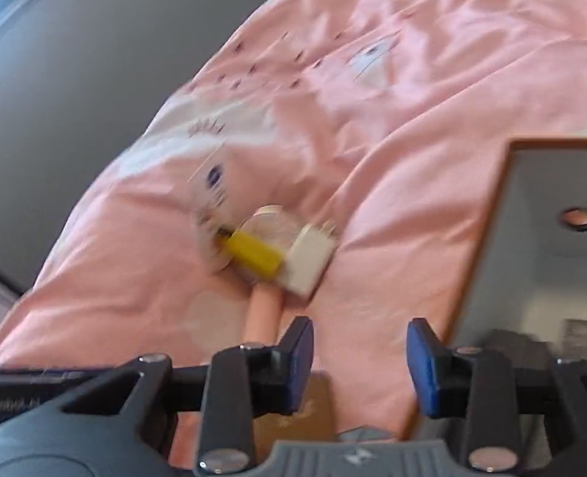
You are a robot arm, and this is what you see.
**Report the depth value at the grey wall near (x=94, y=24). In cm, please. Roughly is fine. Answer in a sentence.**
The grey wall near (x=94, y=24) is at a depth of 130 cm.

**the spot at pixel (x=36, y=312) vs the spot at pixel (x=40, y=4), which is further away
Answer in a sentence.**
Of the spot at pixel (x=36, y=312) and the spot at pixel (x=40, y=4), the one with the larger depth is the spot at pixel (x=40, y=4).

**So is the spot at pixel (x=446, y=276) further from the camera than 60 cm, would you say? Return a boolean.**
False

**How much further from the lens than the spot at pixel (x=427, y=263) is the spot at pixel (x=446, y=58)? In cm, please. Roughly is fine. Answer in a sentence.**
The range offset of the spot at pixel (x=446, y=58) beyond the spot at pixel (x=427, y=263) is 9 cm.

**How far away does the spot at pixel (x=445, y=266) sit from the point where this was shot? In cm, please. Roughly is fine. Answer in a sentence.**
Along the camera's viewing axis, the spot at pixel (x=445, y=266) is 31 cm out.

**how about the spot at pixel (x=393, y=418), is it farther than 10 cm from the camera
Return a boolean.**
True

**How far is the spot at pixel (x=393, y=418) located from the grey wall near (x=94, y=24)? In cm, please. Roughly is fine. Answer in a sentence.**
The actual distance between the spot at pixel (x=393, y=418) and the grey wall near (x=94, y=24) is close to 151 cm.

